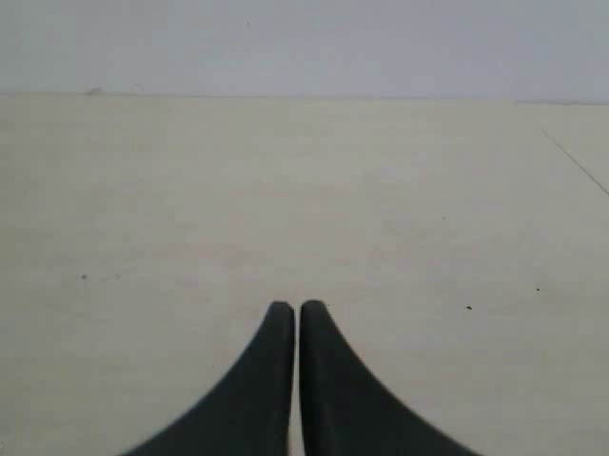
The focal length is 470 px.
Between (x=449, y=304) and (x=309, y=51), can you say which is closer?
(x=449, y=304)

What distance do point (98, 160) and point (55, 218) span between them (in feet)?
0.343

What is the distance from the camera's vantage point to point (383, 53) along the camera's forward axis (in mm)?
629

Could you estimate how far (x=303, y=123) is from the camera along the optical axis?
1.946ft

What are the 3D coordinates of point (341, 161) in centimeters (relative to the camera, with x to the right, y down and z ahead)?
(4.2, -5.2, 51.7)

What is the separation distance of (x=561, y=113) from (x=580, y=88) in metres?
0.067

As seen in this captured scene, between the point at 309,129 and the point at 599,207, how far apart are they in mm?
318

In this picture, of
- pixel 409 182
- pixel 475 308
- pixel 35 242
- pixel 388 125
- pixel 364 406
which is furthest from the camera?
pixel 388 125

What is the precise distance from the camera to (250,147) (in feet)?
1.756

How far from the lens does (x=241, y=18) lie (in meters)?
0.594

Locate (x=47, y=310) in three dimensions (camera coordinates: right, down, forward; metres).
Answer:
(-0.179, 0.071, 0.330)

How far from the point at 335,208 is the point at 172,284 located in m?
0.165

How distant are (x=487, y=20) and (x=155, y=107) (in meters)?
0.445

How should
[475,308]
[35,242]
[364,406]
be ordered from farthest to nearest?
1. [35,242]
2. [475,308]
3. [364,406]

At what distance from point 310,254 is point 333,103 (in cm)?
32.1

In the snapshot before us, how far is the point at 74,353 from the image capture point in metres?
0.302

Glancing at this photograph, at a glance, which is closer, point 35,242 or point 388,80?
point 35,242

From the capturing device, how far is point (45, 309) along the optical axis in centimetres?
33.1

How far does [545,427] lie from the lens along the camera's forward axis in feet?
0.881

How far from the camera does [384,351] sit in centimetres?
30.9

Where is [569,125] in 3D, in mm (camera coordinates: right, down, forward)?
(339, -105, 603)

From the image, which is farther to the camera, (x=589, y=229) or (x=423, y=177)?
(x=423, y=177)

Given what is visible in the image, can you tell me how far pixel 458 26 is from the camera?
2.007 feet
